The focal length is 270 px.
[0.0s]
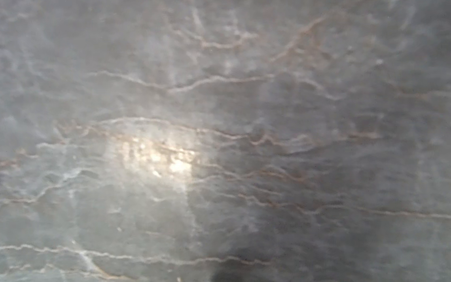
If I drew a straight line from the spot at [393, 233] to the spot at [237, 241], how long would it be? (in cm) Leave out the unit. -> 4.9
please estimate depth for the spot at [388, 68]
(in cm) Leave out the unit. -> 6.6
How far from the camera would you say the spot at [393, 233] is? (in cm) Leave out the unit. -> 7.8
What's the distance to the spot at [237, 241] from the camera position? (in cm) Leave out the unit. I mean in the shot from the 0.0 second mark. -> 8.8
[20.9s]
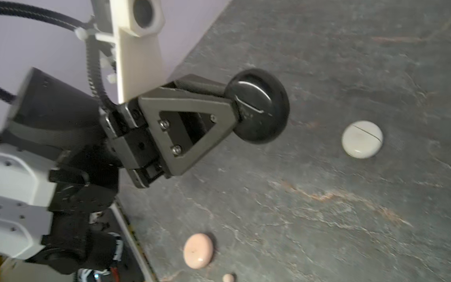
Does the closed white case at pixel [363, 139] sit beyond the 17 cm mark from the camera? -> yep
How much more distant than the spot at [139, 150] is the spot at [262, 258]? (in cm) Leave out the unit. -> 15.5
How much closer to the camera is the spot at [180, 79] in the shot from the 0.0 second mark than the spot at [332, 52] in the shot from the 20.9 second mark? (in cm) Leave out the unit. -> 38.3
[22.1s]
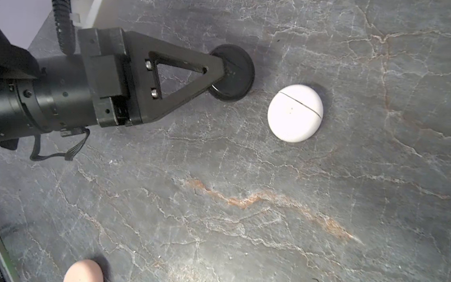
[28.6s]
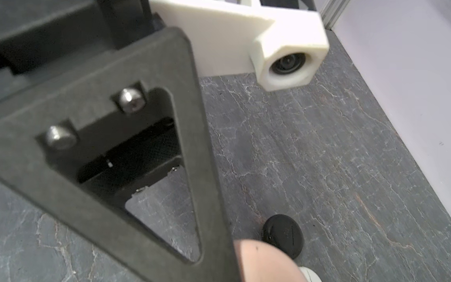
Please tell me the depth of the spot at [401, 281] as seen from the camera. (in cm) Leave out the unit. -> 32.7
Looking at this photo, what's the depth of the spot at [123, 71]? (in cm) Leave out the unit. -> 7.4
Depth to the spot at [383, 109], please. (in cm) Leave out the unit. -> 55.9
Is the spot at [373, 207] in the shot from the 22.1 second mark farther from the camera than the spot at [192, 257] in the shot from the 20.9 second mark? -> nope
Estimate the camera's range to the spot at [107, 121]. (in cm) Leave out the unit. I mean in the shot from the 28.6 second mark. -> 7.2
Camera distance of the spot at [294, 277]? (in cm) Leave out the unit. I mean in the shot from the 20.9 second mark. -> 32.4
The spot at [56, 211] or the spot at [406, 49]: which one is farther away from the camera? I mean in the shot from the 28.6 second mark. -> spot at [406, 49]
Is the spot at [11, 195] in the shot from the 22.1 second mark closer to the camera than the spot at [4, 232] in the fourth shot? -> nope
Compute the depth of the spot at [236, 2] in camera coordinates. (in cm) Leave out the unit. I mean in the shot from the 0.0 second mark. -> 6.8
